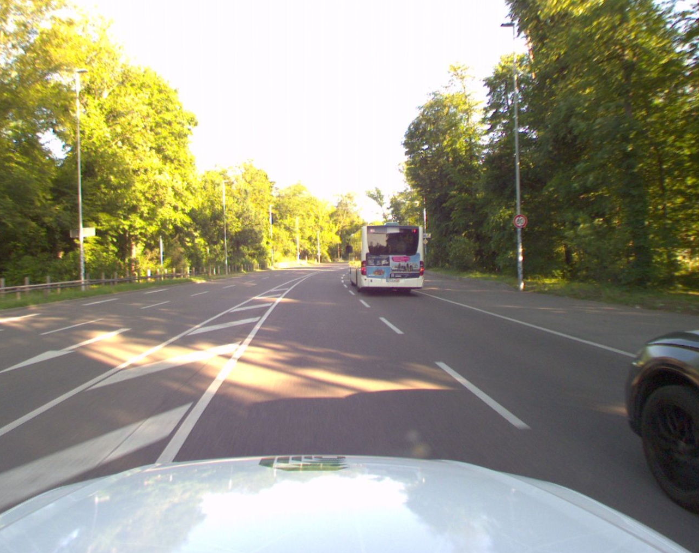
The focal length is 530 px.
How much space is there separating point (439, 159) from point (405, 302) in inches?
1160

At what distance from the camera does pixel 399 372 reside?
24.3 feet

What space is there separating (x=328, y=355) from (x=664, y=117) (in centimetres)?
2045

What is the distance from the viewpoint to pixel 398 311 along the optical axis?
16.1m

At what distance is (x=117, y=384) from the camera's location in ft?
21.6

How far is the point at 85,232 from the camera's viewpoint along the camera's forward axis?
27.8 m

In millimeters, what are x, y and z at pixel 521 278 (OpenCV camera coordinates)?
(9222, 85, 30121)

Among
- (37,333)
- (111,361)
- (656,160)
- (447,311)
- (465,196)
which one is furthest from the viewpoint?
(465,196)

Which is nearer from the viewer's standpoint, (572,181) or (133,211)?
(572,181)

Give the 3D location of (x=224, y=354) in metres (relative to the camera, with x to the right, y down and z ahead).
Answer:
(-2.13, 1.28, 8.71)

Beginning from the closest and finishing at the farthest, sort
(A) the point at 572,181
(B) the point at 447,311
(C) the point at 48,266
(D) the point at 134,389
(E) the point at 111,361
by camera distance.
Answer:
(D) the point at 134,389
(E) the point at 111,361
(B) the point at 447,311
(A) the point at 572,181
(C) the point at 48,266

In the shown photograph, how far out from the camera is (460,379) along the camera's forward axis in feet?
23.4

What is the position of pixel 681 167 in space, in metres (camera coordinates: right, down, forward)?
(11.51, -3.82, 19.74)

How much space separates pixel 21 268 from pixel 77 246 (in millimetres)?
5776

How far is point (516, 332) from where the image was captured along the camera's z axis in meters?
11.4

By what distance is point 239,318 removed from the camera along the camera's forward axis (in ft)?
46.3

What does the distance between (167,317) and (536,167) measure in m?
20.7

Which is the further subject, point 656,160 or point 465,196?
point 465,196

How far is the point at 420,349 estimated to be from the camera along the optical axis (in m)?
9.39

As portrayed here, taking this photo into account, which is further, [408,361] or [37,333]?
[37,333]

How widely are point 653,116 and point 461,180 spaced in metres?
22.9

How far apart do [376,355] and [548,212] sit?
75.3ft

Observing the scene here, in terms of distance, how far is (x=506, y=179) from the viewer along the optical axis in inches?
1166
